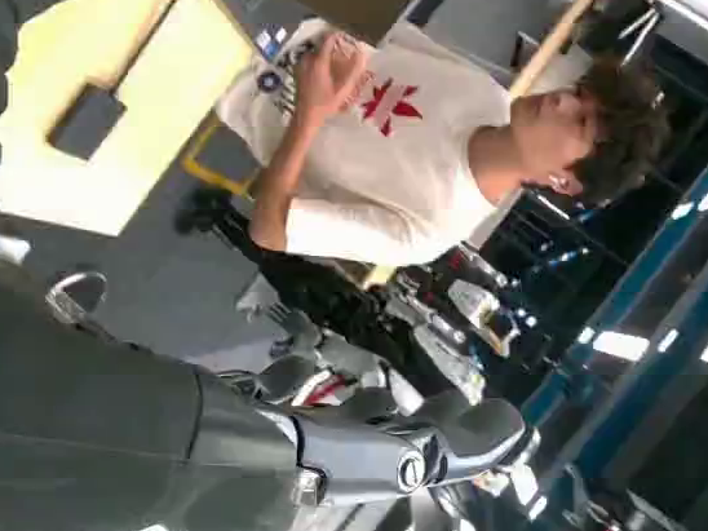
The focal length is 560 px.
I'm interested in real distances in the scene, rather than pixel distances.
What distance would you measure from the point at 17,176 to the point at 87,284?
1756 mm

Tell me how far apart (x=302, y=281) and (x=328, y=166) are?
1.22 meters

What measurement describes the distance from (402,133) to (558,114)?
0.27m

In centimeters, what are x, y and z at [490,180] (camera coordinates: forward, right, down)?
(98.4, 24.3, -15.2)

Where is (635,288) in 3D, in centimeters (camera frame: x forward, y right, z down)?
(530.8, 273.0, 22.5)

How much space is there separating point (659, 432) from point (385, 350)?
8.768ft

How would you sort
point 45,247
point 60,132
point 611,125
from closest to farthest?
1. point 60,132
2. point 611,125
3. point 45,247

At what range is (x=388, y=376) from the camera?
77.39 inches

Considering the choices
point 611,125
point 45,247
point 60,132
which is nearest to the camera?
point 60,132

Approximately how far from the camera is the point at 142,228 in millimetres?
2257

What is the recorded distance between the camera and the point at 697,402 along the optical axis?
3580 millimetres

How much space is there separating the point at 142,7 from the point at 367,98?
0.56 m

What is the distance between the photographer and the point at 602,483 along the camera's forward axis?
392.2 cm

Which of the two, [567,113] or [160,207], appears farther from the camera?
[160,207]

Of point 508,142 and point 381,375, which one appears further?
point 381,375

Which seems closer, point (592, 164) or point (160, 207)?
point (592, 164)

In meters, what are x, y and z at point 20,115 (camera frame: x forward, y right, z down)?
(0.485, -0.286, -0.129)

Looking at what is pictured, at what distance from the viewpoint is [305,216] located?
0.92 metres

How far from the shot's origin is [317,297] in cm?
218.2

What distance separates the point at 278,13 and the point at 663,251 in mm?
5595

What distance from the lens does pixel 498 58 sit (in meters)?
2.76

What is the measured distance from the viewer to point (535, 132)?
0.90m

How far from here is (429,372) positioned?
203.4 cm
